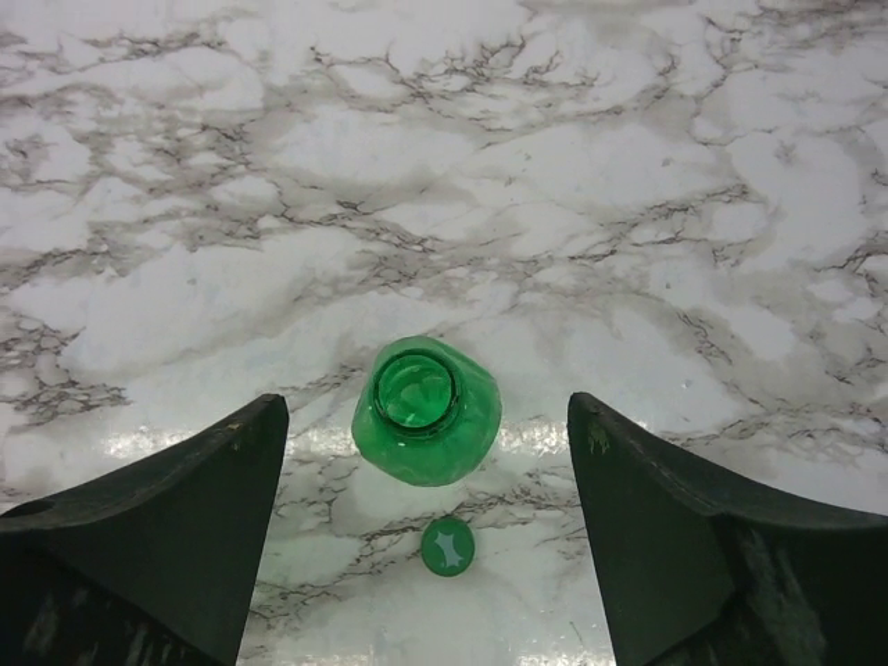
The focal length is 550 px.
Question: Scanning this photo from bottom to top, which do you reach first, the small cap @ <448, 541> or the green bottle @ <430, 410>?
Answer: The small cap

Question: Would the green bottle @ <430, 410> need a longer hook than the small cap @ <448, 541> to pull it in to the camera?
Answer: No

